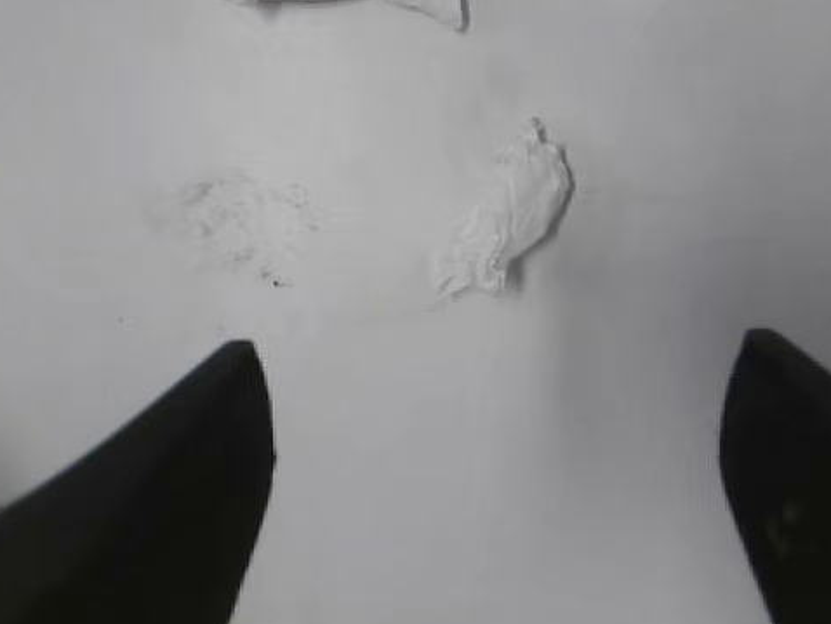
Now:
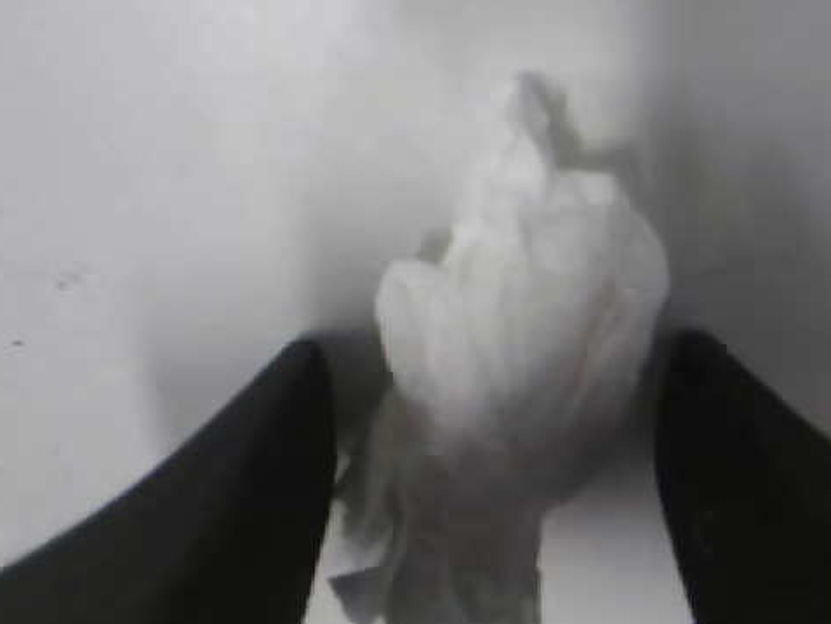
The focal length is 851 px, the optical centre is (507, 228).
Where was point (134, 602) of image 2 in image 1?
on the gripper
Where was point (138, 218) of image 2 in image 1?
[395, 117]
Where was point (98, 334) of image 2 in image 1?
[366, 165]
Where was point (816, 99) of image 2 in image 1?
[649, 95]
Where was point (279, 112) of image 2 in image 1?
[456, 81]
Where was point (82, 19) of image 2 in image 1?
[395, 42]
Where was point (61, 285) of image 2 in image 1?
[358, 143]
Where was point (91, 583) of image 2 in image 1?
on the gripper
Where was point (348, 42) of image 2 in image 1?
[486, 59]
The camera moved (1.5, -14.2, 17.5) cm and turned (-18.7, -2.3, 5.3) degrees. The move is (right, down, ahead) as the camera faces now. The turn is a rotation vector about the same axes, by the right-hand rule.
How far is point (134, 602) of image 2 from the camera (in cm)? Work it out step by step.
In image 1: it moves with the camera, so can't triangulate
Depth by eye ≈ 6.4 cm
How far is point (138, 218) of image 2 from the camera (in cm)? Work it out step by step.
In image 1: (395, 117)
Lens distortion: small
With the camera's turn undone = (395, 117) rotated by (18.7, 2.3, -5.3) degrees = (396, -177)
Disparity in y = -177 - 218 = -395 px
Pixels from centre = -177 - 228 = -405 px
Depth = (focal length × move down - pixels from centre × move ahead) / disparity = (851 × (-14.2) - (-405) × 17.5) / (-395) = (-12084.2 - (-7087.5)) / (-395) = -4996.7 / (-395) = 12.6 cm
